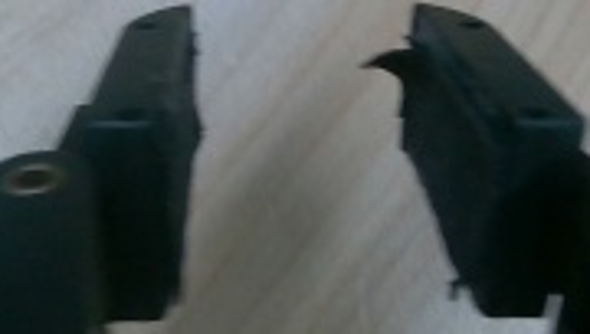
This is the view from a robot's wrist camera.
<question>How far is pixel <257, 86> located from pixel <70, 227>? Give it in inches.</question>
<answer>2.8 inches.</answer>
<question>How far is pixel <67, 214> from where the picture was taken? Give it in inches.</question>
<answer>2.7 inches.</answer>
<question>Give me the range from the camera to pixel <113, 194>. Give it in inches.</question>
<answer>3.0 inches.</answer>
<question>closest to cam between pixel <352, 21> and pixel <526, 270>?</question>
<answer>Pixel <526, 270>.</answer>
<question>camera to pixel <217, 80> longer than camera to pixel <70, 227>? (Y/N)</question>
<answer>Y.</answer>
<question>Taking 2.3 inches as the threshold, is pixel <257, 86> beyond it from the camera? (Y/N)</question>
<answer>Y.</answer>
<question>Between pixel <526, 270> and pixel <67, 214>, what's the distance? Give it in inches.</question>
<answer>2.0 inches.</answer>
